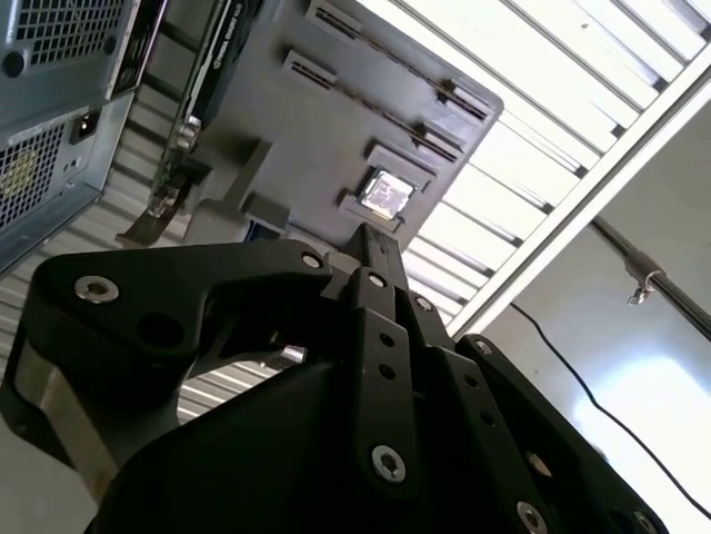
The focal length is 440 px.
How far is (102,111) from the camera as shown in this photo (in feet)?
1.046

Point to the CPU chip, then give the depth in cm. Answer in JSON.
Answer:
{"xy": [384, 195], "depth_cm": 35.5}

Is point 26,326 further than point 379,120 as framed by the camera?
No

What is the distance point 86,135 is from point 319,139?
167mm

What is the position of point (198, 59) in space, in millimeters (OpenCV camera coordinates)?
(-89, -118, 249)

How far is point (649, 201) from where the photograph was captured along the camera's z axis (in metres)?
1.254

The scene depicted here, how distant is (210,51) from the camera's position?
0.798 ft

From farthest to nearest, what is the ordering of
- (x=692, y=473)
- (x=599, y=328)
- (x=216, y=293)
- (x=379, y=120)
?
1. (x=692, y=473)
2. (x=599, y=328)
3. (x=379, y=120)
4. (x=216, y=293)

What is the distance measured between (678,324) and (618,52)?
1541 mm

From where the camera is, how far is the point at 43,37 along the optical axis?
18.7 cm

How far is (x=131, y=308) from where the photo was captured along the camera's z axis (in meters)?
0.070

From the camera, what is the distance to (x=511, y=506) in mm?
63

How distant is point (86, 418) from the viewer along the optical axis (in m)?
0.064

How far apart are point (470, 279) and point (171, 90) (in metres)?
0.304

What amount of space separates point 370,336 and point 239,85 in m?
0.286

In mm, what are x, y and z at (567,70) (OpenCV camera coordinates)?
(158, -145, 323)

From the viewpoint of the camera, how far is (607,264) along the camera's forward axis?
136.5 centimetres

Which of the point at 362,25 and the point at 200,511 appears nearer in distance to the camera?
the point at 200,511
